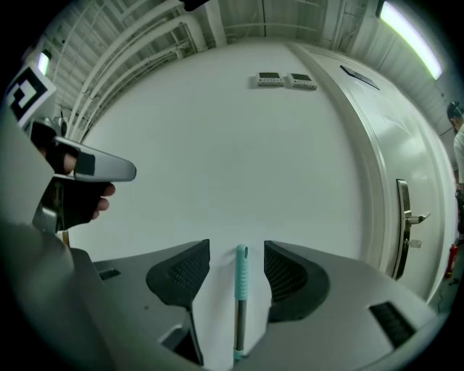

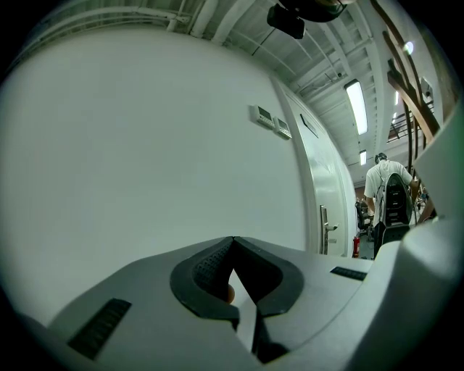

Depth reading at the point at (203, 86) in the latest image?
274 mm
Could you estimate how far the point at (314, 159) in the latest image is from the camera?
607 mm
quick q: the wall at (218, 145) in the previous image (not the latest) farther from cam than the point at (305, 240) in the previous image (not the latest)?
Yes
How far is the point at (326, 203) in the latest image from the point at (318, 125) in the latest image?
996 mm
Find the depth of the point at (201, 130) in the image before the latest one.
259 mm
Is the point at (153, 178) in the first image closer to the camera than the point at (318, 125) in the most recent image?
Yes
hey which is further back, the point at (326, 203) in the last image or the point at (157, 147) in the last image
The point at (326, 203) in the last image
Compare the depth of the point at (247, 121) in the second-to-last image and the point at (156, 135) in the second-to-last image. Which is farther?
The point at (156, 135) in the second-to-last image
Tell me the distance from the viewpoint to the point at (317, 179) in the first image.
187 mm
